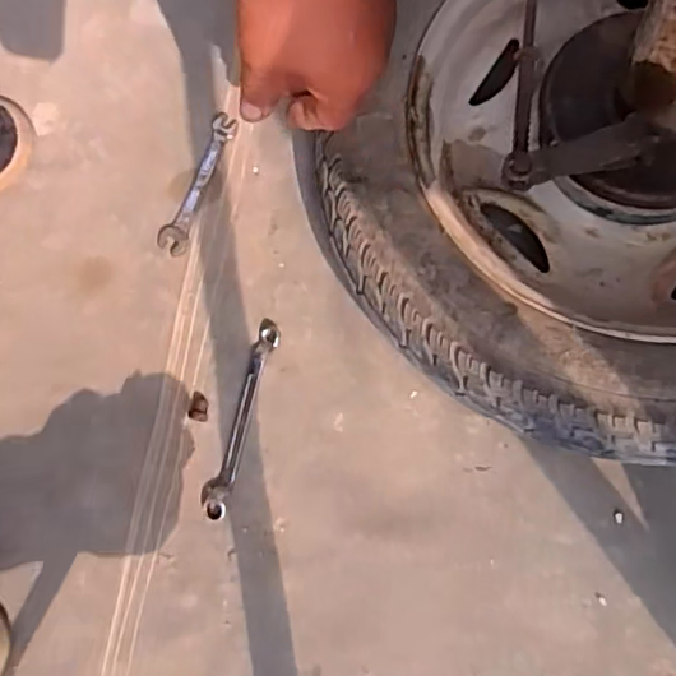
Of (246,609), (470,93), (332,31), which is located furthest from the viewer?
(470,93)

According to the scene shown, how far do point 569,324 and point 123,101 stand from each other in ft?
1.269

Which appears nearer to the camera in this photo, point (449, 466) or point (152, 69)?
point (449, 466)

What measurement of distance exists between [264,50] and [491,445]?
12.00 inches

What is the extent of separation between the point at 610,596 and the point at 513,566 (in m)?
0.065

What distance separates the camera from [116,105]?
22.68 inches

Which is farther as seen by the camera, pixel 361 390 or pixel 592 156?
pixel 361 390

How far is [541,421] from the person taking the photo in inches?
17.28

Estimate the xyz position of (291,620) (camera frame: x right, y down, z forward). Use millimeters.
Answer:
(-32, 192, 490)

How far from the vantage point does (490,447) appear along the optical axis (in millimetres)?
509

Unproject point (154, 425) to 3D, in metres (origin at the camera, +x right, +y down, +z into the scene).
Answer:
(-0.133, 0.063, 0.523)

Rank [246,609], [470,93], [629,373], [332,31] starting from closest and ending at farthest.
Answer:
[332,31]
[629,373]
[246,609]
[470,93]

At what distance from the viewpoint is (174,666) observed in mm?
488

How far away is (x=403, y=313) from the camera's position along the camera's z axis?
460 millimetres

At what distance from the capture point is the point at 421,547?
19.69 inches

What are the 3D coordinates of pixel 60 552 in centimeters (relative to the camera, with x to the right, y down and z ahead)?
(-19.5, 15.1, 50.7)

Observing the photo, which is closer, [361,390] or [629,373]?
[629,373]

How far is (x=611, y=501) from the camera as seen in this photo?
0.495 meters

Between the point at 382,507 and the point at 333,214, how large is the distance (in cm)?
20.7

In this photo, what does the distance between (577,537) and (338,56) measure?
35.0cm

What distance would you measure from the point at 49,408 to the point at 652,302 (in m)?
0.433

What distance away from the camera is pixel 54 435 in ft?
1.725

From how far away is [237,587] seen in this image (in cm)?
49.9
